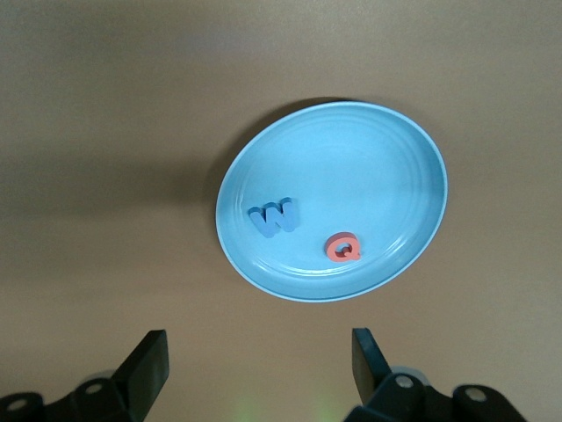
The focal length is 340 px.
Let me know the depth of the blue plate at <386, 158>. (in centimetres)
Around 29 cm
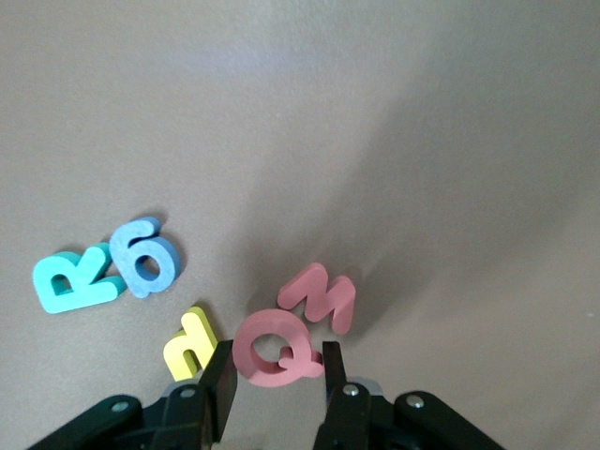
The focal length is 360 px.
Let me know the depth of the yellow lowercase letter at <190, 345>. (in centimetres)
Around 16 cm
